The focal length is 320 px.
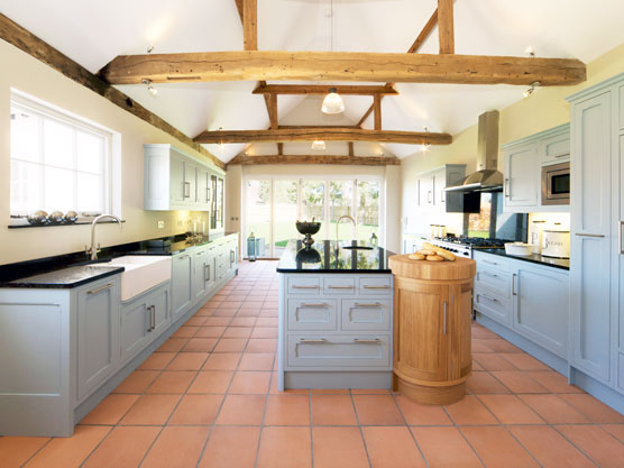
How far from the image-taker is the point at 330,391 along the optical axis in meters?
2.28

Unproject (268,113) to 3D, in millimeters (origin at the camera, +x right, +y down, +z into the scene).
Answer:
(-861, -2397, 6312)

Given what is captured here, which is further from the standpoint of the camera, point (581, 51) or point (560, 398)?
point (581, 51)

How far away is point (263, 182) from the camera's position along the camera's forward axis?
8362mm

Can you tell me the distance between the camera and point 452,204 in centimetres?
508

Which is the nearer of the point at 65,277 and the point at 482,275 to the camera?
the point at 65,277

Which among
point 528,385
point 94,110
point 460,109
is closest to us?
point 528,385

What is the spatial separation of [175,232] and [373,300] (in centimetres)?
373

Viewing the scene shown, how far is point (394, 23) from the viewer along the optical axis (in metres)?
3.93

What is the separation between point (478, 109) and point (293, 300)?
14.3 feet

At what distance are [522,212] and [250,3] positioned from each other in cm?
359

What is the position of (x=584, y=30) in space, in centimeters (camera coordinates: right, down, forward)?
(237, -177, 273)

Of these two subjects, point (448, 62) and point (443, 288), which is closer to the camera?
point (443, 288)

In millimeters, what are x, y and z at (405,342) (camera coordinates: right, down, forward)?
(643, 746, 2159)

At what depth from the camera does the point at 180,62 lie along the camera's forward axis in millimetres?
2978

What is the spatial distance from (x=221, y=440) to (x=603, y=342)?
2.52 meters

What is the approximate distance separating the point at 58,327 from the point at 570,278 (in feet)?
11.1

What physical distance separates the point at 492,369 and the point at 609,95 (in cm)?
215

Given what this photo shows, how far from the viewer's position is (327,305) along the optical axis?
2237 mm

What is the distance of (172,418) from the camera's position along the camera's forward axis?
197 centimetres

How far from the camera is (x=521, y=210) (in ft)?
11.3

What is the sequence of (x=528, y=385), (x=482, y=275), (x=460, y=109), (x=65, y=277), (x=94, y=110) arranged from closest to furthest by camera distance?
(x=65, y=277), (x=528, y=385), (x=94, y=110), (x=482, y=275), (x=460, y=109)

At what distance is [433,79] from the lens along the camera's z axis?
3048mm
